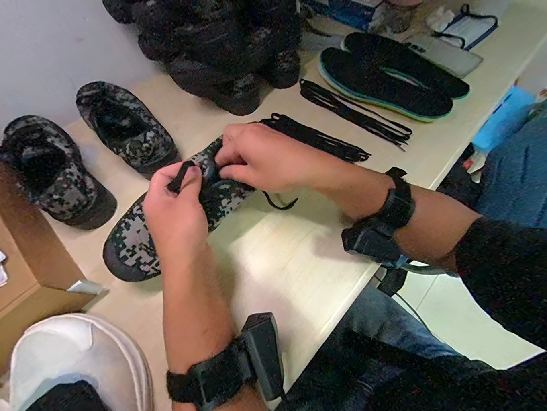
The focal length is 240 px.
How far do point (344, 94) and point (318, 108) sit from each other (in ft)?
0.18

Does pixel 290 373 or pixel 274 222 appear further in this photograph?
pixel 274 222

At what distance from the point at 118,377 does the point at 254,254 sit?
19.0 cm

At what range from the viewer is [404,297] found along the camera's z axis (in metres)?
0.83

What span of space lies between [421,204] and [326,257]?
13.2 cm

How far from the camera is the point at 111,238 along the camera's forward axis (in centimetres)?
27.7

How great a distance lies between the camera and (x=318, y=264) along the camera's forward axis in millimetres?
323

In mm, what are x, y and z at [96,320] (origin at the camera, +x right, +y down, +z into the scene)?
(-206, 134, 279)

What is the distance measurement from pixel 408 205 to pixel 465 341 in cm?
75.4

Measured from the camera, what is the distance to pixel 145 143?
33.7cm

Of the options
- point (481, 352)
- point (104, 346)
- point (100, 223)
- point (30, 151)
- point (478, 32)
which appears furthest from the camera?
point (481, 352)

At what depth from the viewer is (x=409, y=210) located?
27.2cm

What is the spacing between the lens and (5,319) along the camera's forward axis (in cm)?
29.0

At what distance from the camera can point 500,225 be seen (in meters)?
0.25

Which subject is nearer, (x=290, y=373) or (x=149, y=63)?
(x=290, y=373)

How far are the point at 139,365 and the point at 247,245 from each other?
179mm

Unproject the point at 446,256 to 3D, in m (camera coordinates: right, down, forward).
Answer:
(0.212, 0.062, 0.291)

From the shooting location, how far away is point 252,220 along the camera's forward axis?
36.2cm

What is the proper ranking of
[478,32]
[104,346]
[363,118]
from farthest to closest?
[478,32] > [363,118] > [104,346]

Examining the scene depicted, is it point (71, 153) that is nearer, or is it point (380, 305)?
point (71, 153)

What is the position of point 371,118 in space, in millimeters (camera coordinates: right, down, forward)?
(185, -165, 450)

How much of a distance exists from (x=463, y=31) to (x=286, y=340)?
34.65 inches

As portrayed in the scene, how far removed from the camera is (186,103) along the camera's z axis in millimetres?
491
